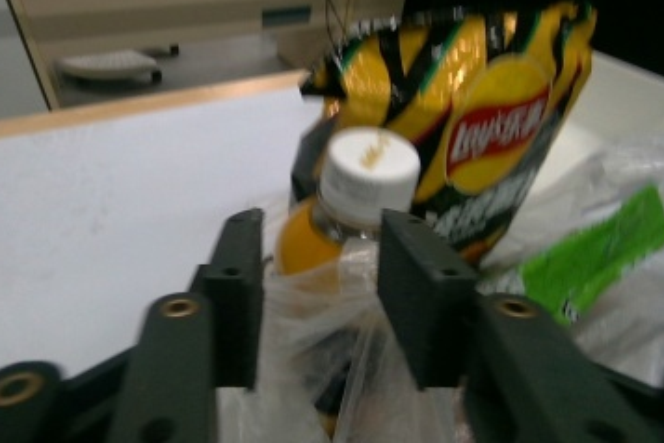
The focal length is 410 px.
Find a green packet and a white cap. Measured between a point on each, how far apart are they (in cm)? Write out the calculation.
Green packet: pixel (564, 276), depth ≈ 17.1 cm
White cap: pixel (372, 166), depth ≈ 12.6 cm
Difference across the image ≈ 10.1 cm
Depth difference = 17.1 − 12.6 = 4.5 cm
Straight-line distance = √(difference across the image² + depth difference²) = √(10.1² + 4.5²) = 11.1 cm
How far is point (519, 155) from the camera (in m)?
0.19
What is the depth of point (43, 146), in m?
0.42
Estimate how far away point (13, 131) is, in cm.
45.7
